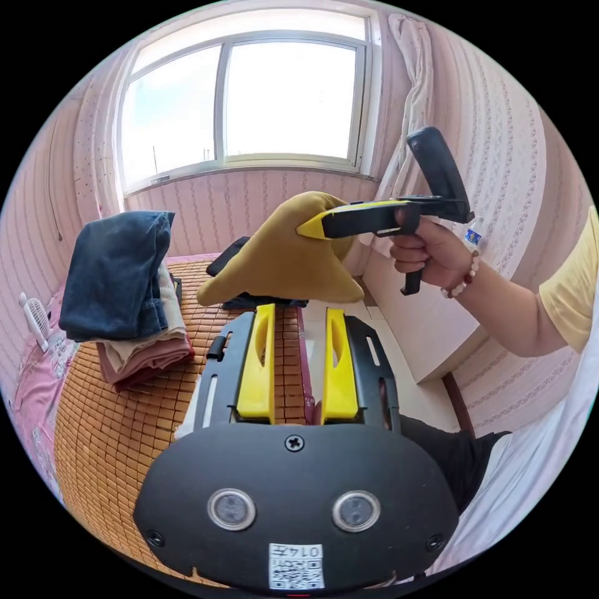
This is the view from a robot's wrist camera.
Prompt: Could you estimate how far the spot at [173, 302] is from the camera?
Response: Approximately 0.296m.

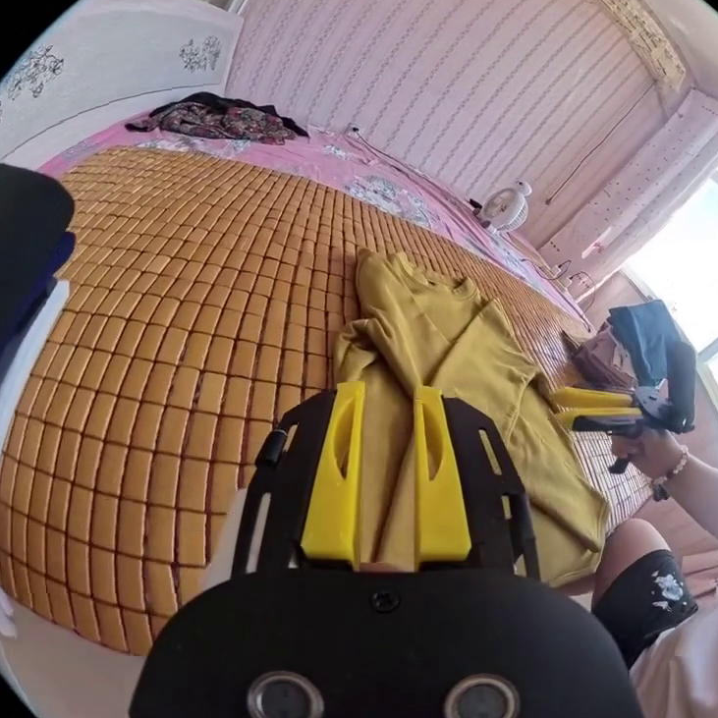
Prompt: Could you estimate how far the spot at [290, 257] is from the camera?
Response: Approximately 0.378m.

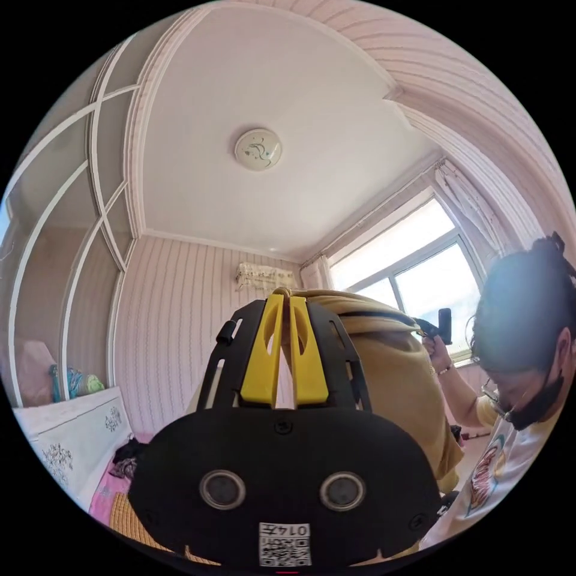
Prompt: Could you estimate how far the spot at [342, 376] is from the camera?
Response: Approximately 0.067m.

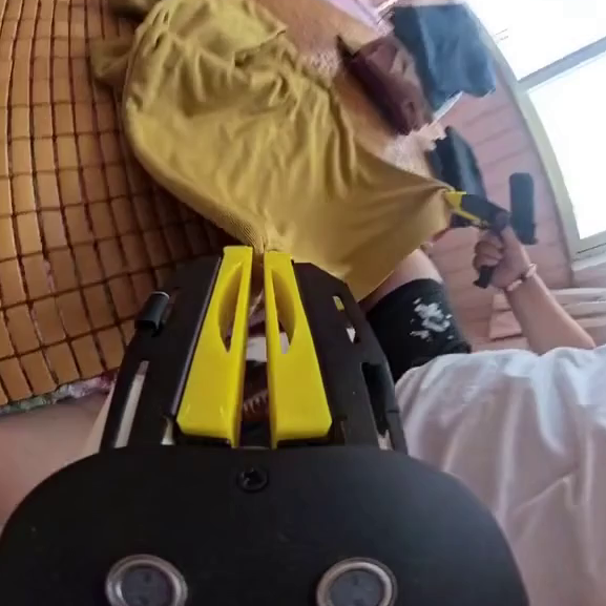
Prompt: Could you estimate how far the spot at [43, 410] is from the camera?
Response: Approximately 0.200m.

